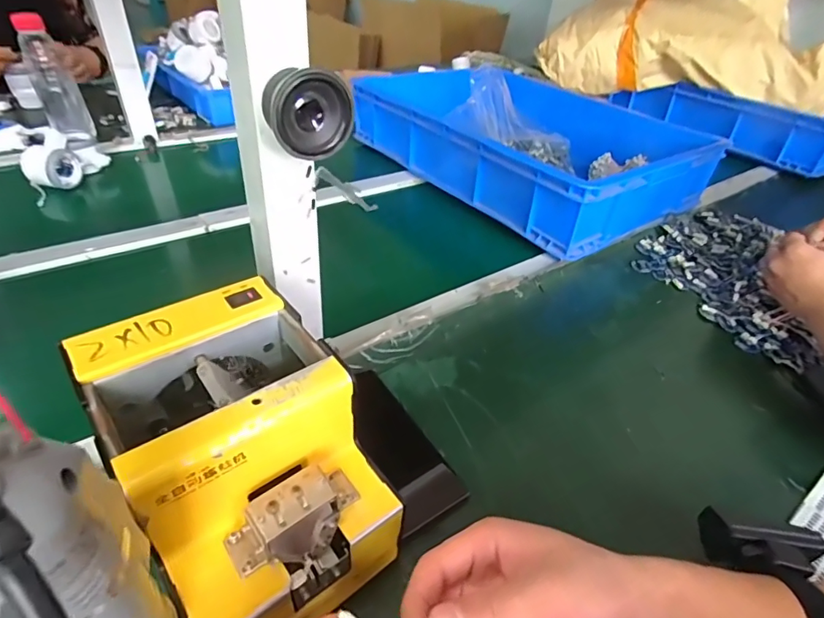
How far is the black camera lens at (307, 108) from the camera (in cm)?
29.9
